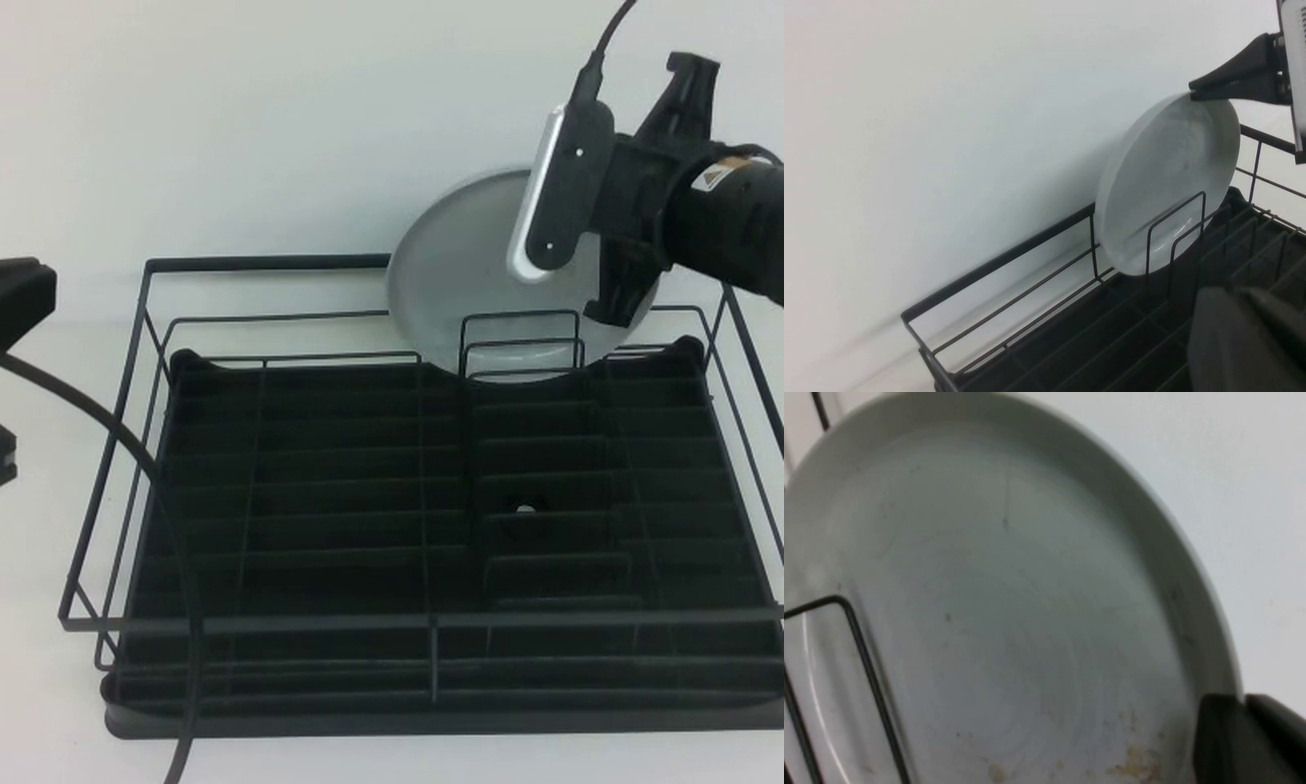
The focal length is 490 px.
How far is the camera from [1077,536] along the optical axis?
0.165 metres

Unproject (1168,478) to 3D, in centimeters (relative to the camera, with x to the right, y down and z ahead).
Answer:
(5.8, -5.6, 23.2)

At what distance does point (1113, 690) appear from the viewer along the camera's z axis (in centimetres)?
15.8

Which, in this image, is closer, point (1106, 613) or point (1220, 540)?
point (1106, 613)

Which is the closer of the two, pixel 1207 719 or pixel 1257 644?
pixel 1207 719

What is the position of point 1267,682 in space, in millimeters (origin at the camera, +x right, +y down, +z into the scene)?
(103, 38, 229)

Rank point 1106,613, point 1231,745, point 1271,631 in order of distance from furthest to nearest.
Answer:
point 1271,631 → point 1106,613 → point 1231,745

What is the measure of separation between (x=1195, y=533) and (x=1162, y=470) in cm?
3.3

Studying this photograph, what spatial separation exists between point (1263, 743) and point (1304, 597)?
5.69 inches

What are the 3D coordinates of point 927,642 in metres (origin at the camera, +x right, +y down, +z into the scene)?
(-0.041, 0.016, 0.176)

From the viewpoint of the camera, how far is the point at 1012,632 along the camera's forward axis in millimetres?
173

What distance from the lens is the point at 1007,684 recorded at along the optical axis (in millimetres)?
171

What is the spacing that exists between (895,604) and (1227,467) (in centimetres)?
15.1

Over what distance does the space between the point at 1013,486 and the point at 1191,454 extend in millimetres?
98

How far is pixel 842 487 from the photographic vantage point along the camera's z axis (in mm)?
171

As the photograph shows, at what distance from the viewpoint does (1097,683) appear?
0.160 meters

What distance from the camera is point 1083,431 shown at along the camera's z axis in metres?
0.238

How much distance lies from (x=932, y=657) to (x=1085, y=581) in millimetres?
60

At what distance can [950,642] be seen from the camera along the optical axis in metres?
0.176

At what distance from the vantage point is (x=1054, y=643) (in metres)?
0.169

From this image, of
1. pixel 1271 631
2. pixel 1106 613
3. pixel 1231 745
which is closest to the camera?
pixel 1231 745

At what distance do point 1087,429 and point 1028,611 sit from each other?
11.4cm

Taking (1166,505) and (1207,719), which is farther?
(1166,505)
